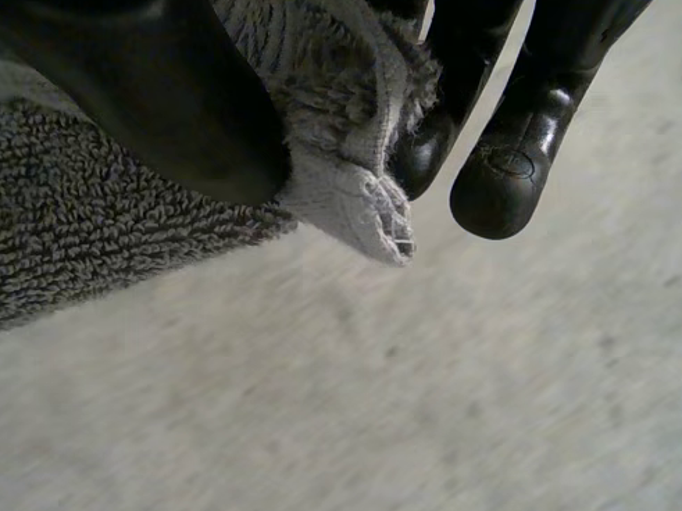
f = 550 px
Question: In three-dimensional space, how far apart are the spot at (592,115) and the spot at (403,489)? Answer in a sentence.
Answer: The straight-line distance between the spot at (592,115) and the spot at (403,489) is 52.0 cm.

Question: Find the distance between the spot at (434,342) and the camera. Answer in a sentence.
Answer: The spot at (434,342) sits 59.4 cm from the camera.

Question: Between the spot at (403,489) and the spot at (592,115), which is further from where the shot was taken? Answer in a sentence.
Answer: Measured from the camera, the farther of the spot at (592,115) and the spot at (403,489) is the spot at (592,115).

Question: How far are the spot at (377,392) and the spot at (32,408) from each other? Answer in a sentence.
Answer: The direct distance between the spot at (377,392) and the spot at (32,408) works out to 32.5 cm.

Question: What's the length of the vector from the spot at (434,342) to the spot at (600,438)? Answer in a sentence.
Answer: The straight-line distance between the spot at (434,342) and the spot at (600,438) is 22.6 cm.

